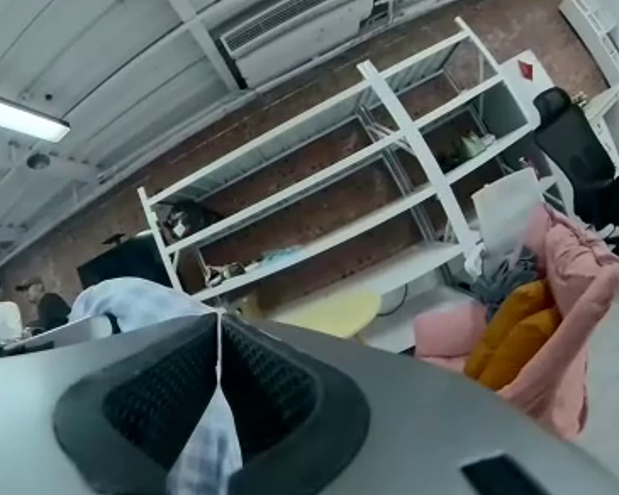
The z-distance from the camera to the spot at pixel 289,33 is 5.4ft.
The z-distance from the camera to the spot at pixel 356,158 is 5.6ft.
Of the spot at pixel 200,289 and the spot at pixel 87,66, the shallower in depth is the spot at pixel 87,66.
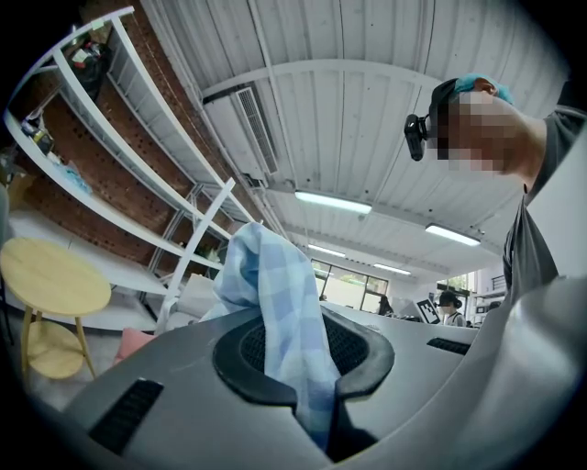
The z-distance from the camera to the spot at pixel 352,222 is 10.2ft.
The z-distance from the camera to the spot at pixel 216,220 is 7.3ft.
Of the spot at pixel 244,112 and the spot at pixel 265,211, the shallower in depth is the spot at pixel 244,112.
